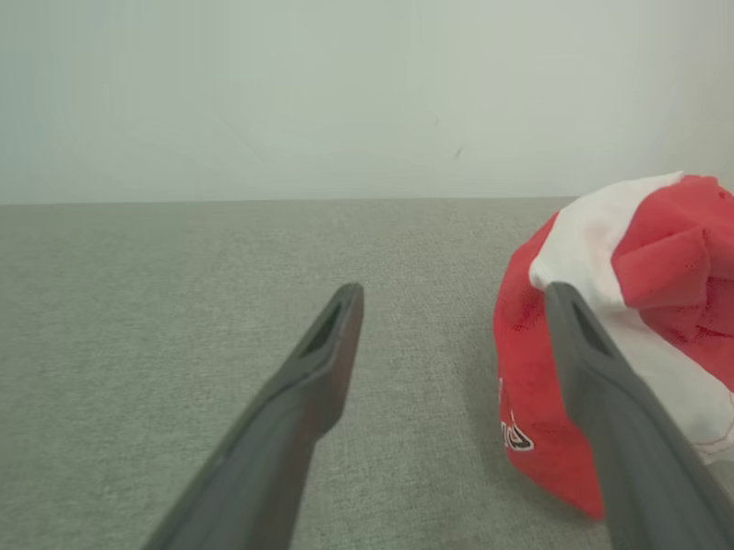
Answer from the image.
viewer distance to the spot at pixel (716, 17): 0.508 m
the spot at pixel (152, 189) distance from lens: 0.553 m
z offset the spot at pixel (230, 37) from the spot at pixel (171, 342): 0.243 m
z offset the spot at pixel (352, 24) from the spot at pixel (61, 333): 0.240 m
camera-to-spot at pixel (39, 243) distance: 0.328 m
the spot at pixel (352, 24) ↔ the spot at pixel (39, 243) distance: 0.355 m
